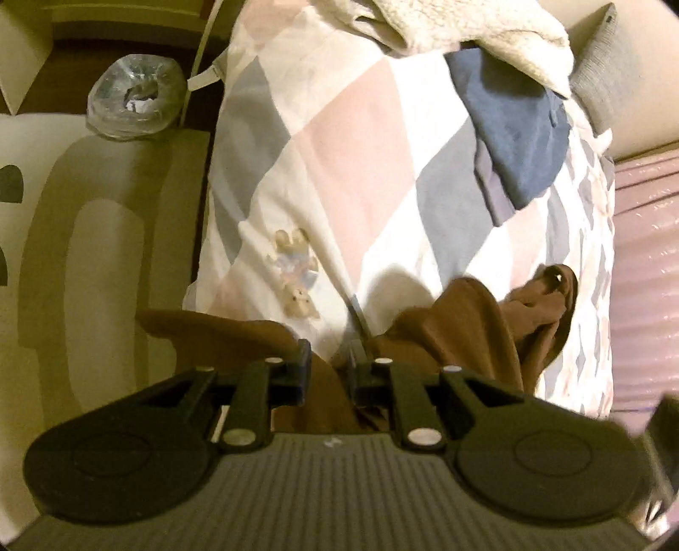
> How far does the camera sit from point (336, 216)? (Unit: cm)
26.4 centimeters
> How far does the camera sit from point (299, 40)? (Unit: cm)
26.6 centimeters
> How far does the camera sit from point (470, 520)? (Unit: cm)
3.9 centimeters
